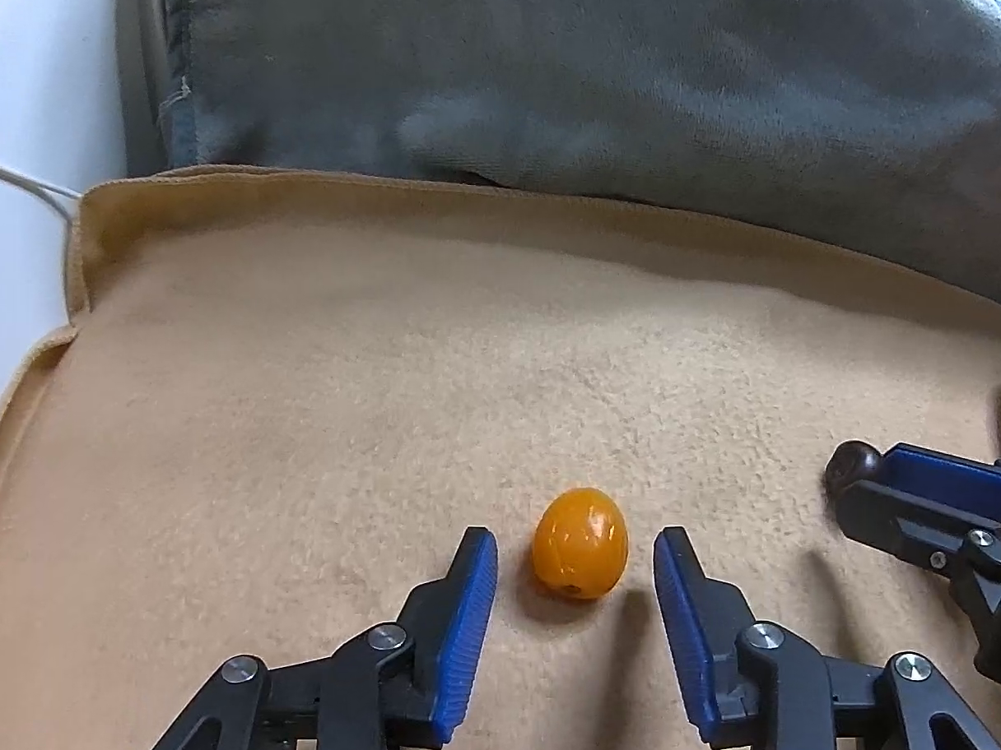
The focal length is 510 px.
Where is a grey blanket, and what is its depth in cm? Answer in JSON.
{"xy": [643, 33], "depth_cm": 14.9}
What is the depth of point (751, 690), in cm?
6.8
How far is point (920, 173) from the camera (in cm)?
18.5
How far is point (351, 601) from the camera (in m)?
0.109
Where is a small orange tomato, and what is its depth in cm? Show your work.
Pixel: (579, 548)
Edges: (580, 488), (580, 598)
Span in the image = 598 - 488 = 110 px
Real span ≈ 2.7 cm
Distance = focal length · real span / span in the image = 510 · 2.7 / 110 = 12.5 cm
